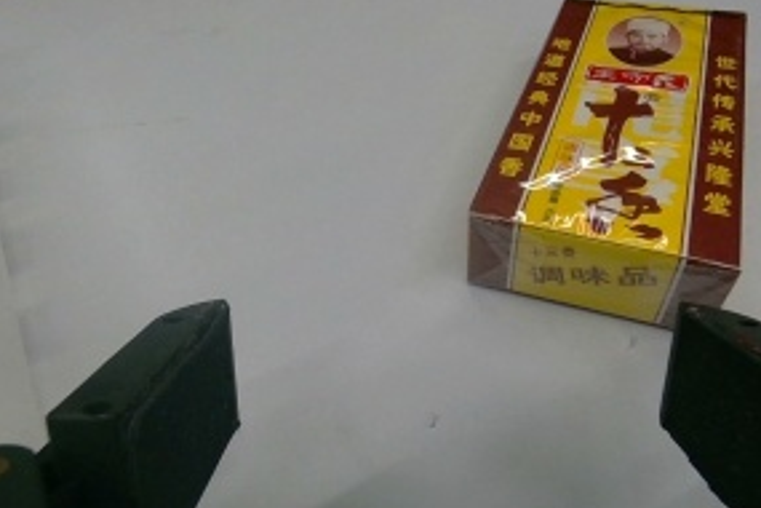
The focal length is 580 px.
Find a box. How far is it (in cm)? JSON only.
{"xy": [607, 207], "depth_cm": 13.2}
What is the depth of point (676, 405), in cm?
9.2
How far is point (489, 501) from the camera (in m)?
0.12
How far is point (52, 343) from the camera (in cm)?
14.9
